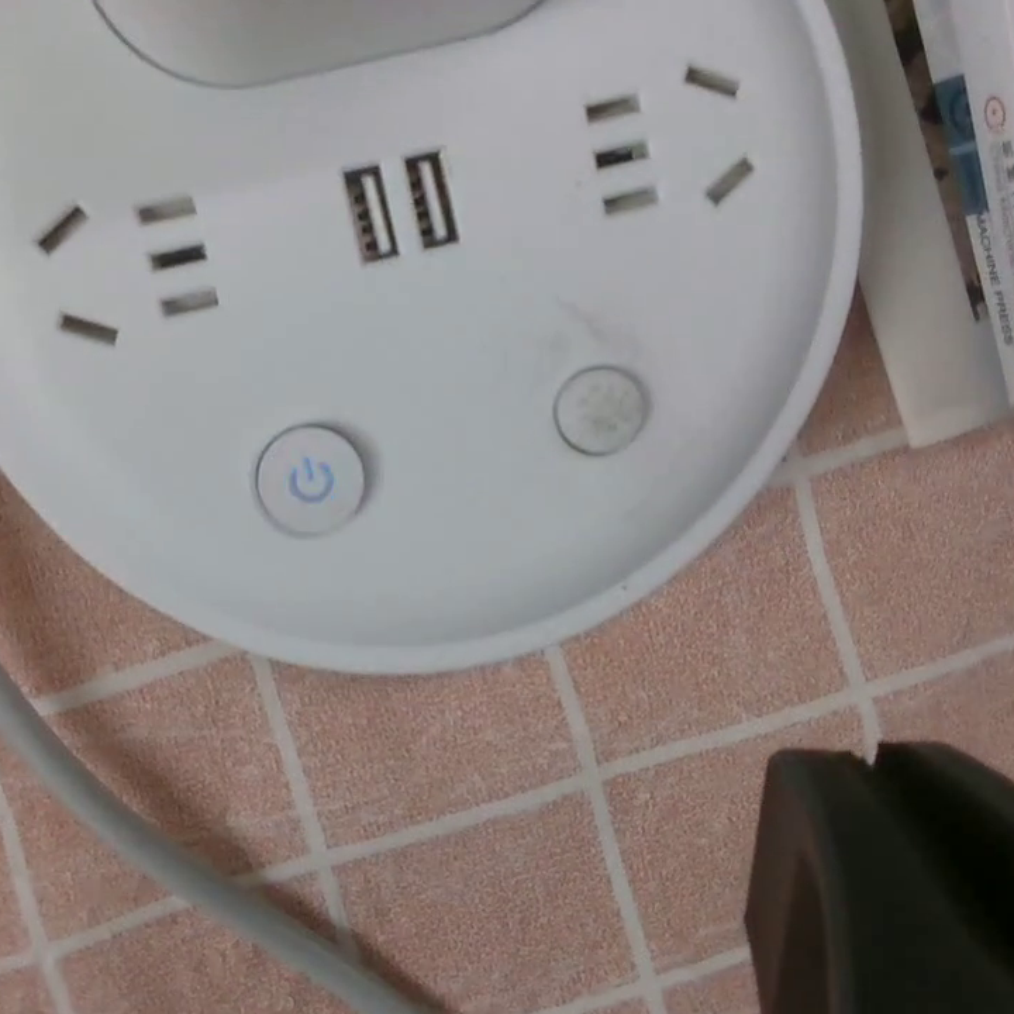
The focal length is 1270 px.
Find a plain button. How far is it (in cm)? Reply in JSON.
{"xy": [603, 411], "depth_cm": 18.1}
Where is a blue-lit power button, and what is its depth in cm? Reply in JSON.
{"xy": [310, 480], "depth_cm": 17.8}
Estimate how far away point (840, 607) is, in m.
0.219
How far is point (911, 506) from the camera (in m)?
0.219
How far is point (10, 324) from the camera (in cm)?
17.6
